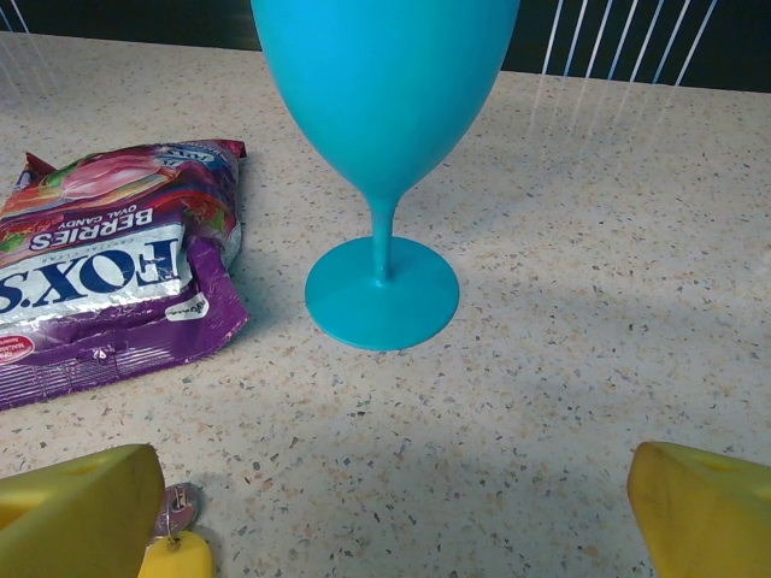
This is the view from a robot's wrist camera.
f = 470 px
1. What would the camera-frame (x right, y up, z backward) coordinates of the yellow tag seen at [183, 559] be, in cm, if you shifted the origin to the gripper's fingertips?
(-6.6, -4.9, -5.4)
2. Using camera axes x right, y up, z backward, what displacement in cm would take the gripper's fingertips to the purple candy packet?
(-11.5, 5.7, -10.9)
